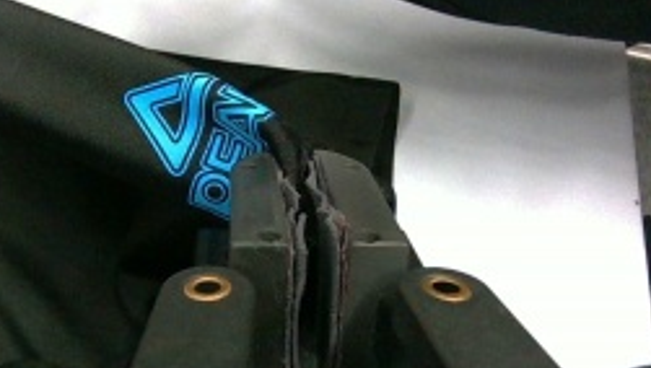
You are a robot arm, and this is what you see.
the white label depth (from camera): no white label in this image
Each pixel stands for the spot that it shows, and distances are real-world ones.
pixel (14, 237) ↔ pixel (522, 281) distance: 18.1 cm
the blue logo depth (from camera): 13.1 cm
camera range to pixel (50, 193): 20.1 cm
